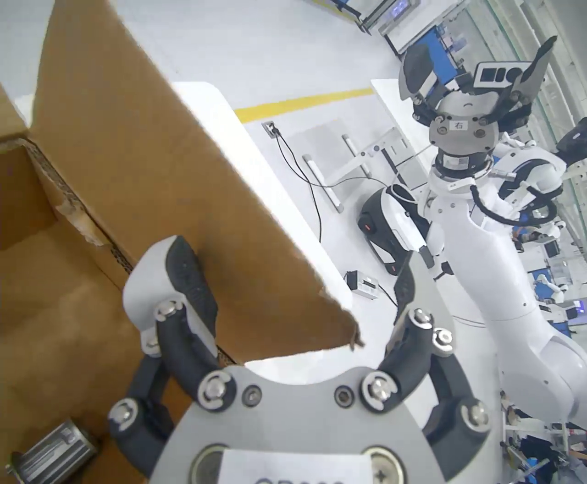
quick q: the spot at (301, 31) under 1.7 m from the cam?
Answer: No.
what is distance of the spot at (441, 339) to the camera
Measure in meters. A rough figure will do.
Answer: About 0.08 m.
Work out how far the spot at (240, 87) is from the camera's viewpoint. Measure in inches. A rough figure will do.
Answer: The spot at (240, 87) sits about 57 in away.
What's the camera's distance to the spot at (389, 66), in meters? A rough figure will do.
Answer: 4.17 m.
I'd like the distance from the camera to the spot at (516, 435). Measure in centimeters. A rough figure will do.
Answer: Around 236 cm.
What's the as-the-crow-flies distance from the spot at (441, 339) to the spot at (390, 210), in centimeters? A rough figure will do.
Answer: Close to 153 cm.
